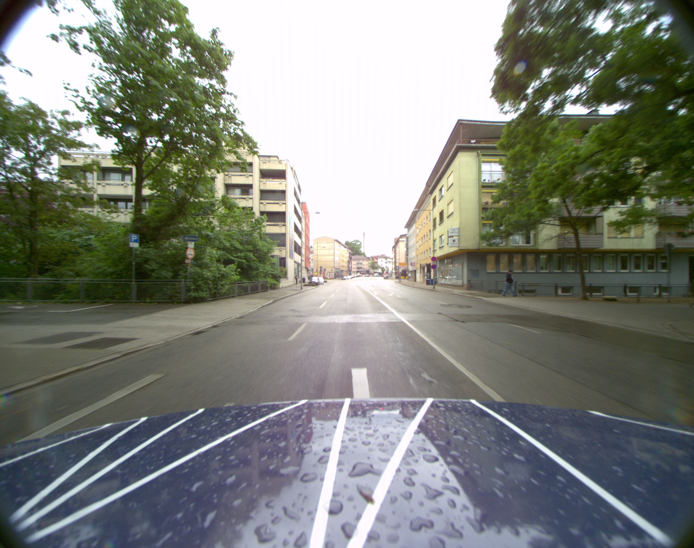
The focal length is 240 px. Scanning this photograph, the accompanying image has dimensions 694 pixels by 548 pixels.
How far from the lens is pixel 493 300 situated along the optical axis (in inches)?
584

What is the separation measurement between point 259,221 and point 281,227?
16966 mm

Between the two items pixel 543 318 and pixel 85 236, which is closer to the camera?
pixel 543 318

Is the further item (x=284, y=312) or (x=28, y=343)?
(x=284, y=312)

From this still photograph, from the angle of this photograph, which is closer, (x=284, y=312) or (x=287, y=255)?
(x=284, y=312)

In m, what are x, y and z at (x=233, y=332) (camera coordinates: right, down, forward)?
(-3.66, 1.77, 7.75)

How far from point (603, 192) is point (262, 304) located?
1804 cm

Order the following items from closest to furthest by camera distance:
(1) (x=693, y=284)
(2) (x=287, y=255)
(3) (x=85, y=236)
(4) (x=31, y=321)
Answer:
(4) (x=31, y=321), (1) (x=693, y=284), (3) (x=85, y=236), (2) (x=287, y=255)

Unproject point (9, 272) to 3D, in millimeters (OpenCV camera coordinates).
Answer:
(-23395, -307, 16840)

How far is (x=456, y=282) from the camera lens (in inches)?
1038

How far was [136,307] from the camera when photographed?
38.7 ft

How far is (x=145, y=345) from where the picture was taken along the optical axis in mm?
6218

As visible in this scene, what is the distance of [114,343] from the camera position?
6225 mm

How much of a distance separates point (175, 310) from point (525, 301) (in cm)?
1838

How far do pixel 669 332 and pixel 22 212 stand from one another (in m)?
32.2

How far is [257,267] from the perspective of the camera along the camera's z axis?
73.6 feet

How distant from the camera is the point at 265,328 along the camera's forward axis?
321 inches

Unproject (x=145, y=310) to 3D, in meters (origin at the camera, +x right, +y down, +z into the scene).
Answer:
(-9.31, 1.53, 11.16)

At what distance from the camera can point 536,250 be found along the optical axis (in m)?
22.1

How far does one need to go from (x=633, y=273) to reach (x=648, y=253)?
228cm

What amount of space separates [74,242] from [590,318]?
33105 mm

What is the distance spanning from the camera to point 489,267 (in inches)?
914

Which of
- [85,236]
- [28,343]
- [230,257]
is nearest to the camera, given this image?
[28,343]
